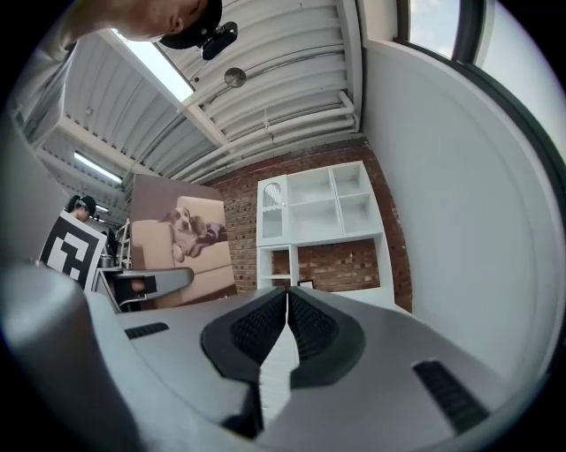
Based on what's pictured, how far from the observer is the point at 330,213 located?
1235 millimetres

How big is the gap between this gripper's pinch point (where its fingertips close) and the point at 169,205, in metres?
0.182

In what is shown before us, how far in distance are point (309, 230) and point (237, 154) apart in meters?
1.426

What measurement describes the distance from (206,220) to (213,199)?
0.041 meters

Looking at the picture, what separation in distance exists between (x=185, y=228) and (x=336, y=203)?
1.010 meters

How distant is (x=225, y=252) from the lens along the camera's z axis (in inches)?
8.74

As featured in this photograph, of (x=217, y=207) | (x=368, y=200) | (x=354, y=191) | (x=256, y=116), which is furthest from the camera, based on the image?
(x=256, y=116)

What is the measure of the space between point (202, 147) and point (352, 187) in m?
2.350

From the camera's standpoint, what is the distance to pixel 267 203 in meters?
1.204

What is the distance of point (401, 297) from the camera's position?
2.795 ft

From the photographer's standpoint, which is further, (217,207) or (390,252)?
(390,252)

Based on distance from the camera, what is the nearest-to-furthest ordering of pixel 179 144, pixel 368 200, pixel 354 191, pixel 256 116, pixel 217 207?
pixel 217 207
pixel 368 200
pixel 354 191
pixel 256 116
pixel 179 144

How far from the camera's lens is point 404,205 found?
93.2 cm

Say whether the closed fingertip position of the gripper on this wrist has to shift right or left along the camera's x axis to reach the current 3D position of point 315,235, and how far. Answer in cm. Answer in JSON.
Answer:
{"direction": "right", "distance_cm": 28.5}

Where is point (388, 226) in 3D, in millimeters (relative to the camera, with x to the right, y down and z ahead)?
(970, 42, 1075)

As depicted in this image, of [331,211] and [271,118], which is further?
[271,118]

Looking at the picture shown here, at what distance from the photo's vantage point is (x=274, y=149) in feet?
5.595

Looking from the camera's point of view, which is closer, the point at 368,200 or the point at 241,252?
the point at 368,200

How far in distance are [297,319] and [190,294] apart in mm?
154

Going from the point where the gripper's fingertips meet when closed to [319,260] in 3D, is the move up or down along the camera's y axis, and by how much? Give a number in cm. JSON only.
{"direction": "down", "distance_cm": 31.1}

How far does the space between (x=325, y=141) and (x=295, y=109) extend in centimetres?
57.1

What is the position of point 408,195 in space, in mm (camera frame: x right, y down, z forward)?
(1003, -218, 856)

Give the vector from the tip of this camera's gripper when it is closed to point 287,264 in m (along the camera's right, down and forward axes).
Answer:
(0.031, 0.372, 1.193)

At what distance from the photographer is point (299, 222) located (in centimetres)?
130.9

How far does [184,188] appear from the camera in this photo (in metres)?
0.177

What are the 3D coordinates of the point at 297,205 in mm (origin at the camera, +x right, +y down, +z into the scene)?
(101, -142, 1110)

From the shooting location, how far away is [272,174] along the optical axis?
1708 mm
